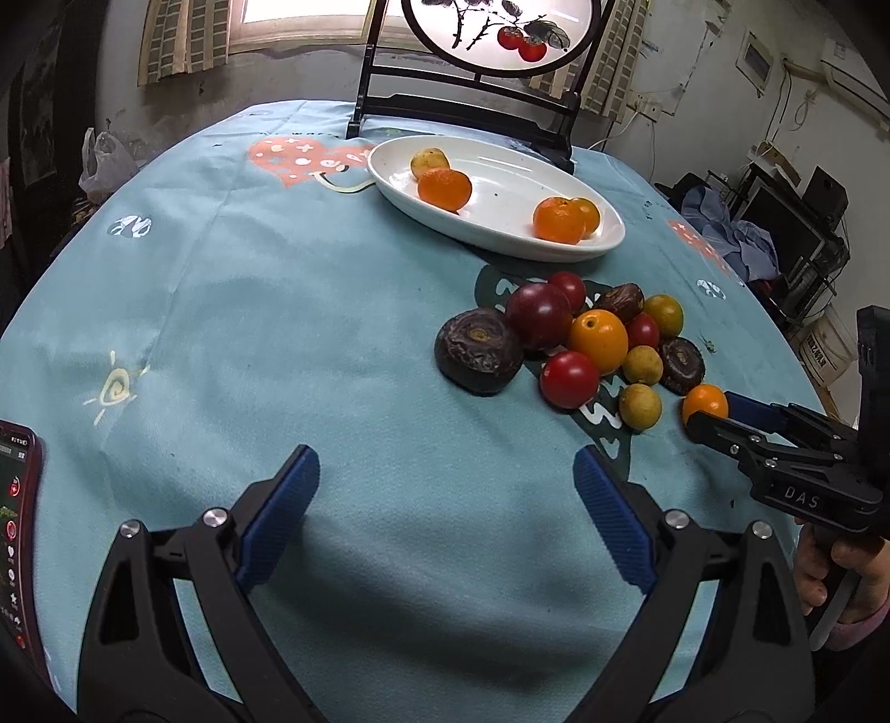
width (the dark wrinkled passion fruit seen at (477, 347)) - 0.04 meters.
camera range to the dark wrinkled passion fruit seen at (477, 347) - 0.16 meters.
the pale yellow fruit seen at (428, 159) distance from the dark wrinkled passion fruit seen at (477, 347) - 0.22 meters.
